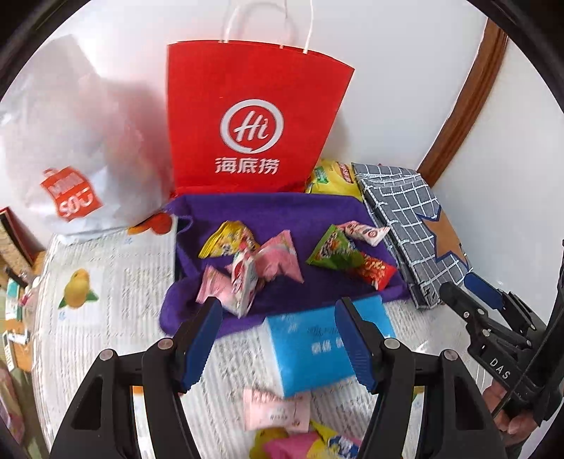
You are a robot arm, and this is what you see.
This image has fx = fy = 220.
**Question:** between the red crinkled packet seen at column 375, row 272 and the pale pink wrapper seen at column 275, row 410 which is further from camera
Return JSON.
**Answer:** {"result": "red crinkled packet"}

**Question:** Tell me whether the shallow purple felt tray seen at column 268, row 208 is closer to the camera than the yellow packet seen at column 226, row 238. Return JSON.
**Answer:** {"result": false}

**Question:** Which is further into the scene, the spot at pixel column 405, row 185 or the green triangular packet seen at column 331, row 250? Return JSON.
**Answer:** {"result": "spot at pixel column 405, row 185"}

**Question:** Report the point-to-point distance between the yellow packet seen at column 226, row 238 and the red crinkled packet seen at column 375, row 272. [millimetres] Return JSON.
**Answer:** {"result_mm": 223}

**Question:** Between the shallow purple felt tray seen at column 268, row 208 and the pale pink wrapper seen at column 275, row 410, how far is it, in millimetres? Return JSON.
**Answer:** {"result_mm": 302}

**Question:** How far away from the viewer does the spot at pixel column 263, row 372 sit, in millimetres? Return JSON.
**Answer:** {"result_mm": 226}

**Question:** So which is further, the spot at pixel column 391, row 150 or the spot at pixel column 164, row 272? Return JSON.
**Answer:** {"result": "spot at pixel column 391, row 150"}

